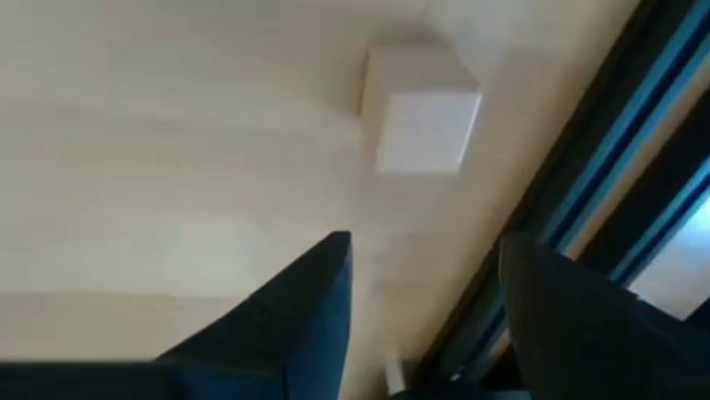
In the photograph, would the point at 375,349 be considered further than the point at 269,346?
Yes

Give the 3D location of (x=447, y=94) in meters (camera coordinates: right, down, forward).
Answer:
(0.027, -0.030, 0.142)

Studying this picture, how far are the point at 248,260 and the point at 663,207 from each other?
0.607ft

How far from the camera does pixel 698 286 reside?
318 mm

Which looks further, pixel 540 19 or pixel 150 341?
pixel 150 341

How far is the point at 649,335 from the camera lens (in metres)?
0.060

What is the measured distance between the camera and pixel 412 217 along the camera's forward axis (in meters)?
0.211

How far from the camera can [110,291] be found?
212 millimetres

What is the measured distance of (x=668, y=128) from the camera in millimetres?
206

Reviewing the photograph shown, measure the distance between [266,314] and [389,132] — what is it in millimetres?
90

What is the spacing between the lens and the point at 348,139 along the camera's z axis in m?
0.178

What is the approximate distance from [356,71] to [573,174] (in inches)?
3.85

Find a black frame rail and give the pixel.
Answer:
(631, 139)

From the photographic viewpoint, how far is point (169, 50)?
0.477 ft

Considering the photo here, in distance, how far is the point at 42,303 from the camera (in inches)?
8.30

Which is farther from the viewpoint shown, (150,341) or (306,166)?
(150,341)

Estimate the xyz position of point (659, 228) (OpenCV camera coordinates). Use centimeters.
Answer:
(14.3, 1.4, 22.9)

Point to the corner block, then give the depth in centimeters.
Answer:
[422, 110], 14.4 centimeters

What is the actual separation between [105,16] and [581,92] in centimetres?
16.0
